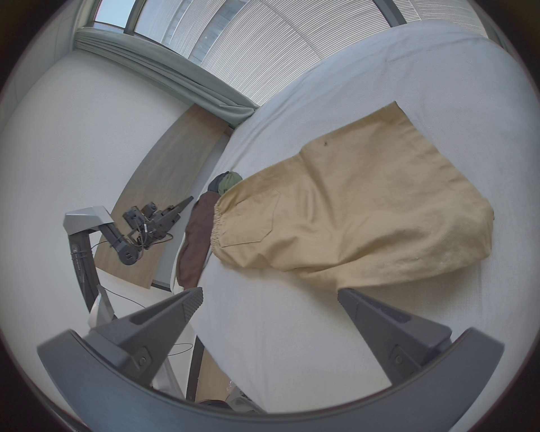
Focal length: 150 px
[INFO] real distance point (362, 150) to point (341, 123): 12.2 cm
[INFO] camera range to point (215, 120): 116.8 cm
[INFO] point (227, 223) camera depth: 36.0 cm
